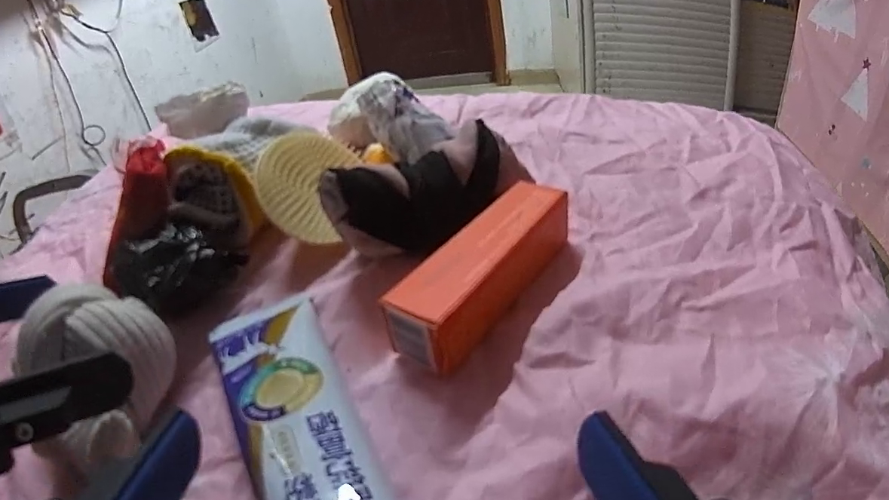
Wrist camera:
Input: I'm curious how wide the orange box is. Measure in centimetres. Digits only.
Output: 3.1
